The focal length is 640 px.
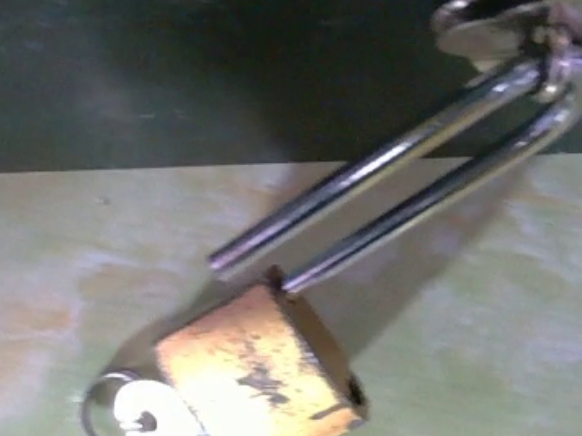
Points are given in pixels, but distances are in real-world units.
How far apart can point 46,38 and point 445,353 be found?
8.9 cm

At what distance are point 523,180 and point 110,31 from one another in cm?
8.8

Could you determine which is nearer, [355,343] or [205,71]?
[205,71]

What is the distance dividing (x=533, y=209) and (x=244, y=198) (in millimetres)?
57

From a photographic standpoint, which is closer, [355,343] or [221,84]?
[221,84]

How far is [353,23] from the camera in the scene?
75 mm

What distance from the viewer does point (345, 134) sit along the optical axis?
11.4cm

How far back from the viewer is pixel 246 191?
0.129 meters

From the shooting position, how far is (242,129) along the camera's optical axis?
110mm

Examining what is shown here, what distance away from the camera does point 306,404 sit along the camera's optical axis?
10.3cm

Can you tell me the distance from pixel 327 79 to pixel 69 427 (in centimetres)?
8.3

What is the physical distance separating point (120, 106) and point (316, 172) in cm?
4.6

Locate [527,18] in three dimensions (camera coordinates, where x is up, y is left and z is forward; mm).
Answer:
(21, -25, 68)

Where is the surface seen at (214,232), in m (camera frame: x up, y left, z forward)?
(-0.003, 0.015, 0.128)

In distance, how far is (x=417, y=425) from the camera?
0.119m

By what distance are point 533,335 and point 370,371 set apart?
32 mm

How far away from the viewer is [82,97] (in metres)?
0.093

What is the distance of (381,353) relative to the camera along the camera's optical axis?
12.2cm

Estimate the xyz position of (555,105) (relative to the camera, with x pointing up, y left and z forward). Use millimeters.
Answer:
(13, -31, 77)

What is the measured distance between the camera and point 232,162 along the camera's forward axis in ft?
0.420
